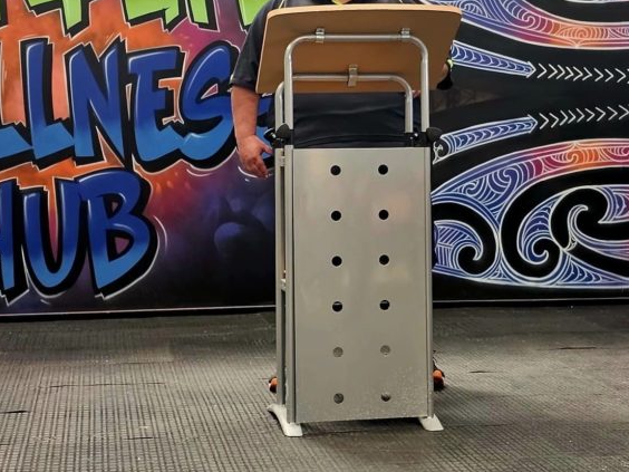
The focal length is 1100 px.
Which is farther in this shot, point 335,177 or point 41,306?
point 41,306

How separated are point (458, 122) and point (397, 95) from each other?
2064 mm

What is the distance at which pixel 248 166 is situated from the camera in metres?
3.31

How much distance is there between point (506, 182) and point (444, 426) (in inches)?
104

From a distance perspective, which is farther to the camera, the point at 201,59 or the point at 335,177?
the point at 201,59

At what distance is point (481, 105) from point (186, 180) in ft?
4.98

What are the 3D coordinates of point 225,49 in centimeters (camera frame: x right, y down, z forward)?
(-43, -91, 537)

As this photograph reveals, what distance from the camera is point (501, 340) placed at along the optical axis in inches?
181

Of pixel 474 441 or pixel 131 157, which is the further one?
pixel 131 157

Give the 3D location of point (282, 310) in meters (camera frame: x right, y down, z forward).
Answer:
(-0.09, 0.22, 3.31)

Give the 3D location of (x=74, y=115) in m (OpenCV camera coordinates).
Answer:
(-1.15, -0.58, 5.29)

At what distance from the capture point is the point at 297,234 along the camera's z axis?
3033 mm

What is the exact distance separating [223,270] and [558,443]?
2757 mm

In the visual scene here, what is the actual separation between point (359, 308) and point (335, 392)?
0.79ft

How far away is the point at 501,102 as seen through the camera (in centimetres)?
553

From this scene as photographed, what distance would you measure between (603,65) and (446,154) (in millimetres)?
942

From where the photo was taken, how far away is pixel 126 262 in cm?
538

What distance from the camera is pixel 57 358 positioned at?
171 inches

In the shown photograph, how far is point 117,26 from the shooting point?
530cm

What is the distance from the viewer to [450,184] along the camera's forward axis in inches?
218

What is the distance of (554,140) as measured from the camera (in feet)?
18.3
